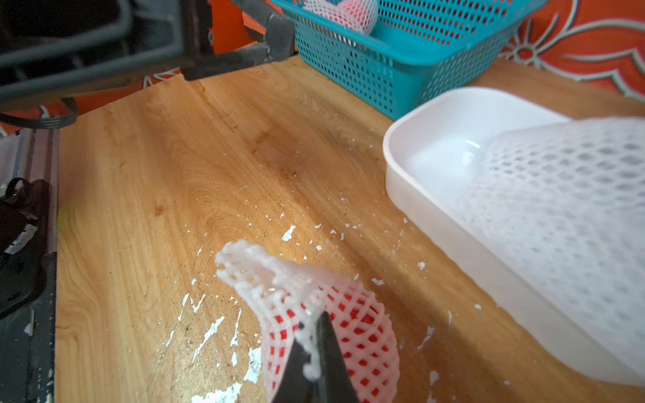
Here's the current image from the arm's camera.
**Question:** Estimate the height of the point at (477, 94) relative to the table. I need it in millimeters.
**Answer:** It's 63 mm up.

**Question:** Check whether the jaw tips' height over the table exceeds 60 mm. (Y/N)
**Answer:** Y

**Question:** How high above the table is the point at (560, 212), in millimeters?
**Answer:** Its height is 74 mm.

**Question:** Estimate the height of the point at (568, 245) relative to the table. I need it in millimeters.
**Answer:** Its height is 67 mm.

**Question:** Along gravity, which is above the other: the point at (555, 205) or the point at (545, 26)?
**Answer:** It's the point at (555, 205).

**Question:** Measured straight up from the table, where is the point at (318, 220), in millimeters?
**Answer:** Its height is 0 mm.

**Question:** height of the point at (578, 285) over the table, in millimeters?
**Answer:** Its height is 61 mm.

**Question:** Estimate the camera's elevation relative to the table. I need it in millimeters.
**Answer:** It's 220 mm up.

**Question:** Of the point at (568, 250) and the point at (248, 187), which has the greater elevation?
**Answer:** The point at (568, 250) is higher.

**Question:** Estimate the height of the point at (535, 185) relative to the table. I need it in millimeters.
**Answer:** It's 74 mm up.

